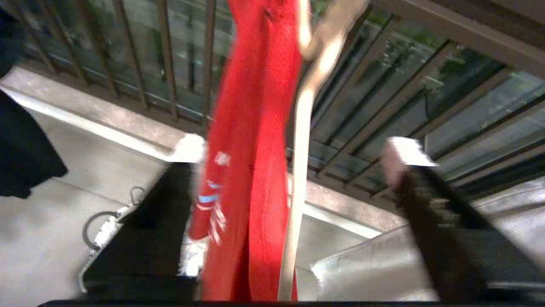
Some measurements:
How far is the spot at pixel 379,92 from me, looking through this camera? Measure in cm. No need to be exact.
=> 78 cm
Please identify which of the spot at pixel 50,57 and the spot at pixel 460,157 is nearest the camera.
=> The spot at pixel 460,157
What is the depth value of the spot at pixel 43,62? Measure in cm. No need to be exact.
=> 121 cm
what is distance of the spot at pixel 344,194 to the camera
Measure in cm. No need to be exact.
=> 122 cm
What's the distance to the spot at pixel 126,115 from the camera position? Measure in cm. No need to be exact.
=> 122 cm
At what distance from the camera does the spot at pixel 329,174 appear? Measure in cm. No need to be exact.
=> 119 cm
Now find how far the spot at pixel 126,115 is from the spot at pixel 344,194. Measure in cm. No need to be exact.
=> 103 cm
